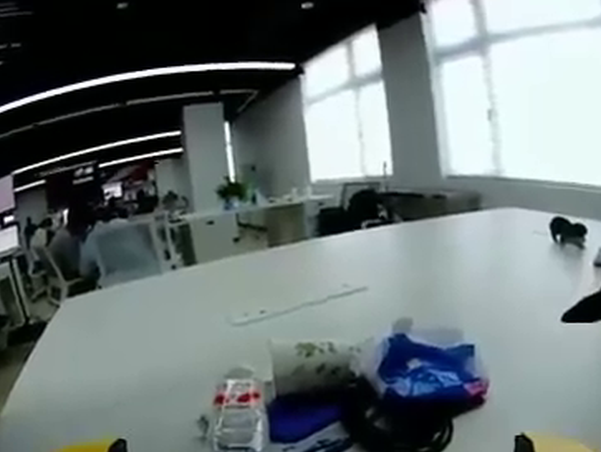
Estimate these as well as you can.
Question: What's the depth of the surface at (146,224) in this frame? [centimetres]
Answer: 212.0 cm.

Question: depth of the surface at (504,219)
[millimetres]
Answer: 1498 mm.

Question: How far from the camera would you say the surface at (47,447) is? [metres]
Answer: 0.275 m.

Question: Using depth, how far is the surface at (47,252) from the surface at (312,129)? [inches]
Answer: 145.1 in.

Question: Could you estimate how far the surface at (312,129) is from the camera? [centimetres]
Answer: 484.7 cm.

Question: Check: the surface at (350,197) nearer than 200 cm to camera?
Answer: No.

